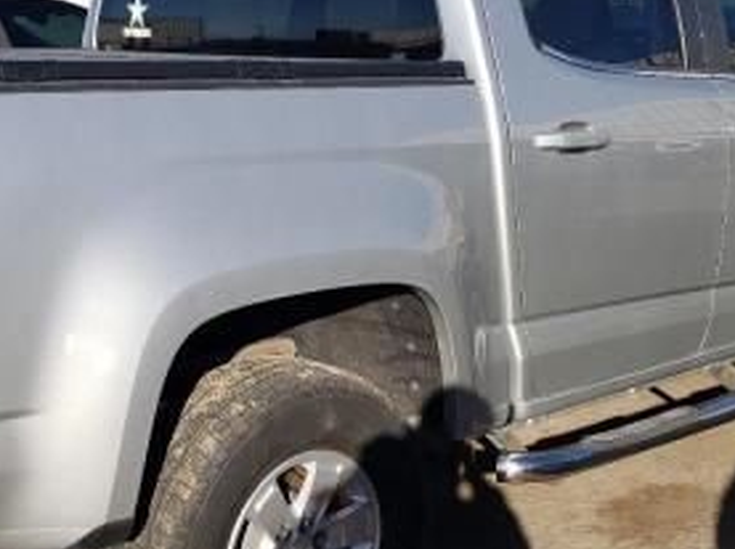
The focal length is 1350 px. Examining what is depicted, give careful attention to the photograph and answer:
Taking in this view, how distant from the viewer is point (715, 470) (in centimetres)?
510

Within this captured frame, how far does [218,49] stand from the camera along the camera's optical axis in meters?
4.11

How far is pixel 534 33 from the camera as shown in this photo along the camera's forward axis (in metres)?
3.64

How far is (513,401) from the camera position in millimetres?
3610

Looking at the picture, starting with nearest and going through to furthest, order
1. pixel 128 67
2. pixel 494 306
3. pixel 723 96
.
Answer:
pixel 128 67, pixel 494 306, pixel 723 96

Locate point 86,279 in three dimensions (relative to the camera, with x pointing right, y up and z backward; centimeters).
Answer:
(-54, -1, -256)

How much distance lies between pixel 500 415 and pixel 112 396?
1.29 meters

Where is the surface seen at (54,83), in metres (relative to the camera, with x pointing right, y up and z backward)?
(-0.60, 0.37, -2.55)

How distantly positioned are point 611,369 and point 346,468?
3.47 ft

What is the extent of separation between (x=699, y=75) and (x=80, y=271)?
7.41 ft

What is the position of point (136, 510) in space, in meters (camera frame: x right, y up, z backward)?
(-0.48, -0.49, -2.78)

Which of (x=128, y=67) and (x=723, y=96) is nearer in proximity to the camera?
(x=128, y=67)

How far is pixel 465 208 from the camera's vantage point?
3.33m

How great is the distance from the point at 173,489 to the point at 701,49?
7.40 ft

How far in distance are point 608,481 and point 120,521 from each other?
266 cm

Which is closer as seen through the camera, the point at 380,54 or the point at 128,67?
the point at 128,67

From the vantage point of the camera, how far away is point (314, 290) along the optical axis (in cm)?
299

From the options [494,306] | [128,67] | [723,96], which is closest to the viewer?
[128,67]

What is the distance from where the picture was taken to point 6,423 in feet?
8.26

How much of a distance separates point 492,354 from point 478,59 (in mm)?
749

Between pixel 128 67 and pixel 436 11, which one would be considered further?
pixel 436 11

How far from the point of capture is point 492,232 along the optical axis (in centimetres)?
341

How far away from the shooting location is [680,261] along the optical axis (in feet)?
13.2
